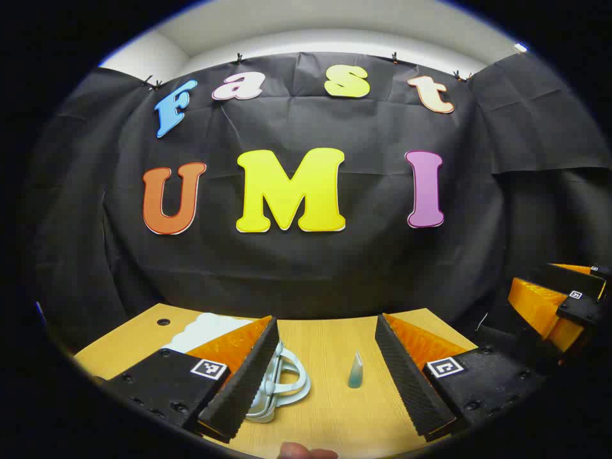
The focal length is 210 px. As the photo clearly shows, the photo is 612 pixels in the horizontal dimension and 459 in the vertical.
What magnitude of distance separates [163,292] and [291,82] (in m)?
1.066

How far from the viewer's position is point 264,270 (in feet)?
2.013

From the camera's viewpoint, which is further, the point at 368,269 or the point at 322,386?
the point at 368,269

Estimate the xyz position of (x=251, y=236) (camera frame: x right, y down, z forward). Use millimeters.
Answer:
(-168, 25, 612)

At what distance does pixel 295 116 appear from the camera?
614 mm

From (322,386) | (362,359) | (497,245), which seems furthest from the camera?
(497,245)

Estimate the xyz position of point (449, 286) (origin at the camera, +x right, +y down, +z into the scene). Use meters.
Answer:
(0.513, 0.236, 0.576)

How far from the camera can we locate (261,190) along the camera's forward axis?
0.609 m

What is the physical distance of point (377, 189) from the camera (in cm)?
59.3

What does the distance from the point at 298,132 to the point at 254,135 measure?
0.505ft

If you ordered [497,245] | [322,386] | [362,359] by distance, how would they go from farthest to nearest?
[497,245] → [362,359] → [322,386]

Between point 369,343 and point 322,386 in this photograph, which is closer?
point 322,386

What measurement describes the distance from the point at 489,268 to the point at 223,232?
3.098ft

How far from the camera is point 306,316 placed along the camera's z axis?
64.0 centimetres

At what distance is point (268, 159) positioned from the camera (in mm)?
611

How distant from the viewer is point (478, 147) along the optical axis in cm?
53.4

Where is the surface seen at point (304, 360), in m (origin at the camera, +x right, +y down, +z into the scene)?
(-0.016, 0.367, 0.410)

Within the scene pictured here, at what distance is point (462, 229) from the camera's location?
571 mm

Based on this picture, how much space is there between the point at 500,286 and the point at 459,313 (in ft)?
0.685

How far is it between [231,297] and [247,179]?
1.446ft

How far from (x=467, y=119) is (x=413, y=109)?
0.273 m

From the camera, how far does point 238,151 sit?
618 millimetres
